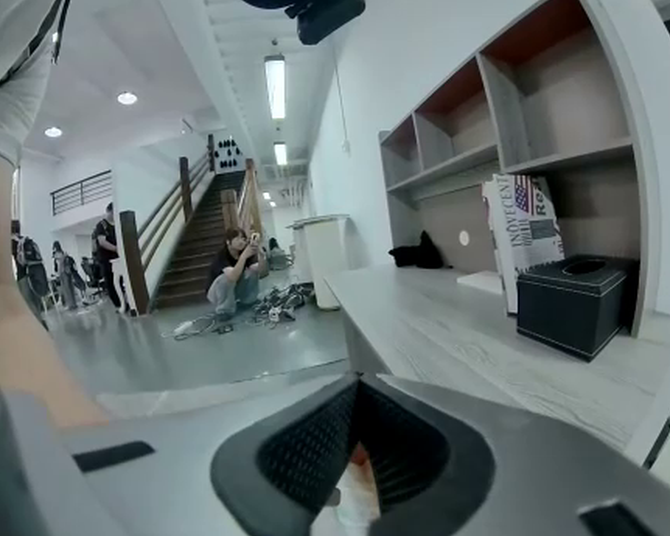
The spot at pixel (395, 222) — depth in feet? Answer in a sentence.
That's 3.3 feet.
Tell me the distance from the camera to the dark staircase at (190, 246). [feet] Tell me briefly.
12.3 feet or so.
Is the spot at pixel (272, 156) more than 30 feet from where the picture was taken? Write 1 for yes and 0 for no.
0
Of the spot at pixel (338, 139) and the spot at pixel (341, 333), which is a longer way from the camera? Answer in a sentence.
It would be the spot at pixel (338, 139).
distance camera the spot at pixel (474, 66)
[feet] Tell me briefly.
1.2 feet, roughly.
